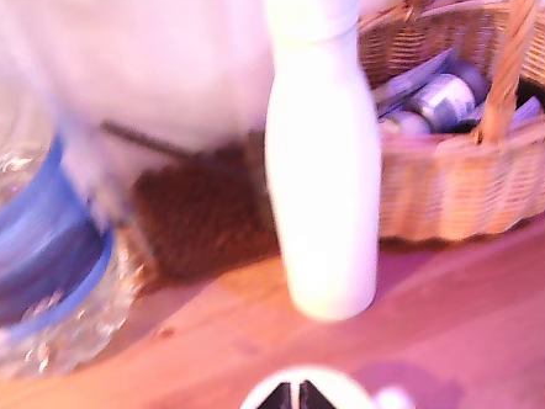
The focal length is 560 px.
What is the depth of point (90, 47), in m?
0.406
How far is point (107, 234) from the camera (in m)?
0.399
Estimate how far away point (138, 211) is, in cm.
45.0
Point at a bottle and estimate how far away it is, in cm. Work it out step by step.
Location: (323, 163)
Edge pixels: (265, 149), (378, 146)
Span in the image = sqrt((378 - 265)^2 + (149 - 146)^2) = 113 px
Actual span: about 6.1 cm
Depth = focal length * actual span / span in the image = 560 * 6.1 / 113 = 30.2 cm
